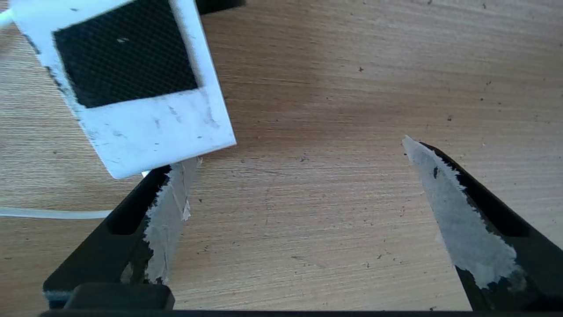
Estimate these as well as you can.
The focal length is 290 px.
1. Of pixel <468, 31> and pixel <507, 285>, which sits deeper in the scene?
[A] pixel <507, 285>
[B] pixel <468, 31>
B
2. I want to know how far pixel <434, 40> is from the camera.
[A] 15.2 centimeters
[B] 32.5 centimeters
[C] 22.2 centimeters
A
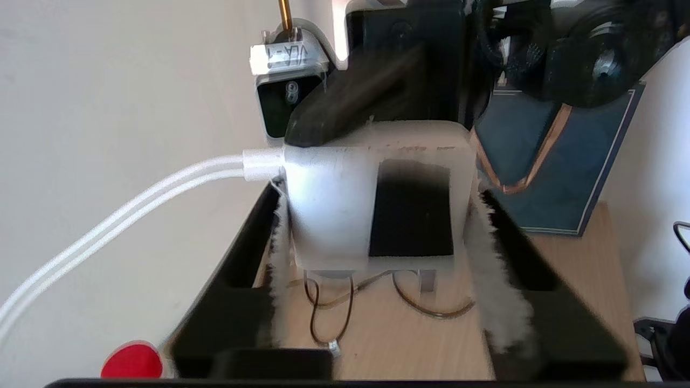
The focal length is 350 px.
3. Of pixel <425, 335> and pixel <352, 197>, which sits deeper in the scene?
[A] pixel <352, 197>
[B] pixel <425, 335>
B
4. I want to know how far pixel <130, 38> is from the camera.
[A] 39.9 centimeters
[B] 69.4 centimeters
A
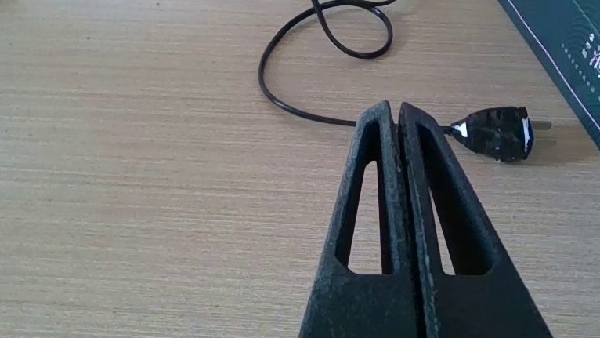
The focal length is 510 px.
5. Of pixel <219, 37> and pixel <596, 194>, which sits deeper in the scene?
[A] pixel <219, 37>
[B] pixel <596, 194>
A
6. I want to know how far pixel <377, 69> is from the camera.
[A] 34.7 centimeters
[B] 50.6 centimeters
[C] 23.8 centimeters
A
